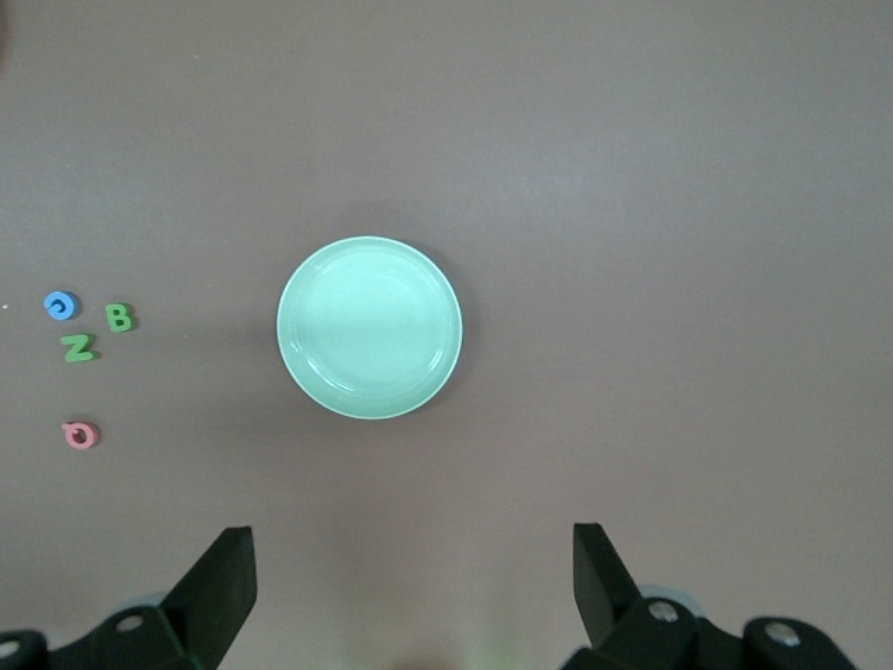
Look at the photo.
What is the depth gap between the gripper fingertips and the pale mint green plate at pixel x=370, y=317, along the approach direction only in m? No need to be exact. 0.44 m ahead.
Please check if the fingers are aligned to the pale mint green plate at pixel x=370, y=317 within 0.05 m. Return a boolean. False
